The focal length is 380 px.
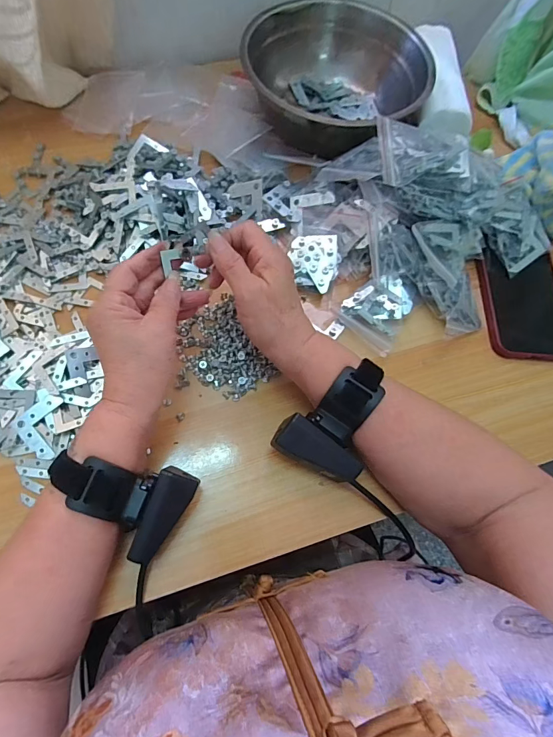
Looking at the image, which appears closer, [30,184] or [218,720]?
[218,720]

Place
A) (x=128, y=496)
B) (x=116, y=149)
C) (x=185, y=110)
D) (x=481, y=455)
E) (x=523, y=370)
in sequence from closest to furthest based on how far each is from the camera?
(x=128, y=496)
(x=481, y=455)
(x=523, y=370)
(x=116, y=149)
(x=185, y=110)

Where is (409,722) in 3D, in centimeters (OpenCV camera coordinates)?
(5.0, 13.6, 14.0)

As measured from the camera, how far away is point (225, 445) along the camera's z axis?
1.079ft

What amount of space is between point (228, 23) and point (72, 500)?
61.7 centimetres

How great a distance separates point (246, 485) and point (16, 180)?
16.66 inches

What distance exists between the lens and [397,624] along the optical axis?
17.9 cm

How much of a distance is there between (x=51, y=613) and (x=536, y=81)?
2.324 feet

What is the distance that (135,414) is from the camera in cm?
25.0

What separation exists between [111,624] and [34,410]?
27.5 cm

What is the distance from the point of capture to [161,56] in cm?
55.2

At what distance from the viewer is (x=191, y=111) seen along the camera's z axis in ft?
1.62

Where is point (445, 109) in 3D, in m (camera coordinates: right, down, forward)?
(0.188, -0.292, 0.497)

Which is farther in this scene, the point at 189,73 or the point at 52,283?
the point at 189,73

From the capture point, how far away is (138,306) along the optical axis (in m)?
0.28

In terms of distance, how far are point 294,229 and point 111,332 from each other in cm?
25.4

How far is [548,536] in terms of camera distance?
0.825ft

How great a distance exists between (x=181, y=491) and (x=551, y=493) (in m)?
0.26

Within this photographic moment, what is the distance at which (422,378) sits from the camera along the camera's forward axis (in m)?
0.39

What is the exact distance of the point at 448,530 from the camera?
30.3 cm

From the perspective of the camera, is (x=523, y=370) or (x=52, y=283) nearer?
(x=52, y=283)

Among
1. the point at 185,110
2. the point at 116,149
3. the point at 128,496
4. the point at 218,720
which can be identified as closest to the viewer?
the point at 218,720

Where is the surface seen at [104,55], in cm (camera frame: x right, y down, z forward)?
(-21.9, -38.7, 49.1)
